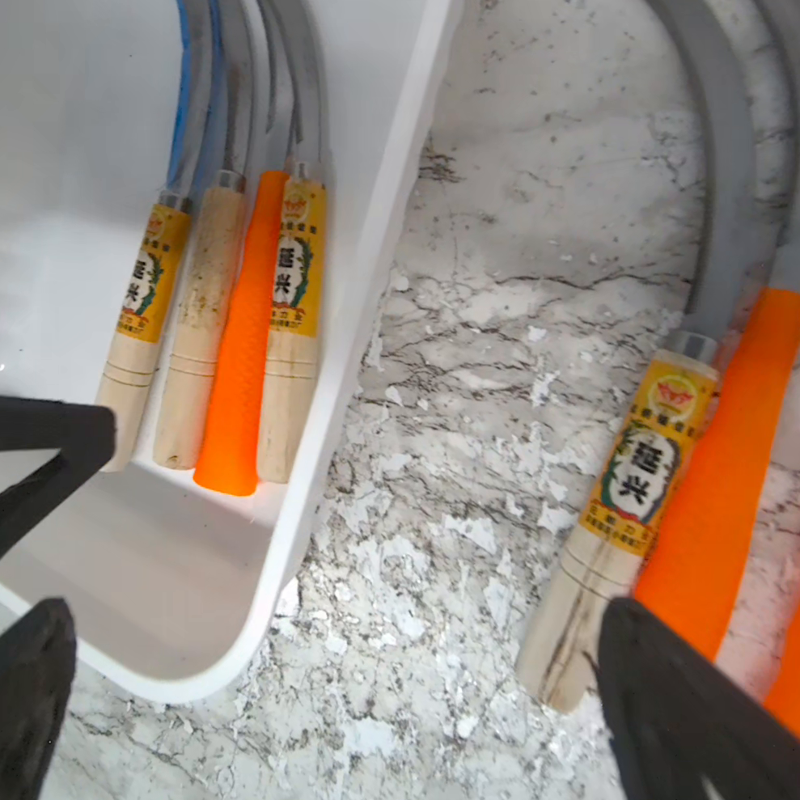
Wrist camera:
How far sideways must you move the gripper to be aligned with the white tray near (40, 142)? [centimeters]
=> left: 15.9
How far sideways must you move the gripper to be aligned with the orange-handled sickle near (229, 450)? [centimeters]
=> left: 4.4
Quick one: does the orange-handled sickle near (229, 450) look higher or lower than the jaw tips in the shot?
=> Higher.
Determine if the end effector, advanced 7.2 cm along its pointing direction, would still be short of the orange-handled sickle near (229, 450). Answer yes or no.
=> Yes.
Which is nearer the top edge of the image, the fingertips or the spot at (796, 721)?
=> The fingertips.
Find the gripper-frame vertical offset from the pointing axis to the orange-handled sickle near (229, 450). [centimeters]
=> down: 7.0
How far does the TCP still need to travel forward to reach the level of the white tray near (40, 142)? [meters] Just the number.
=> 0.247
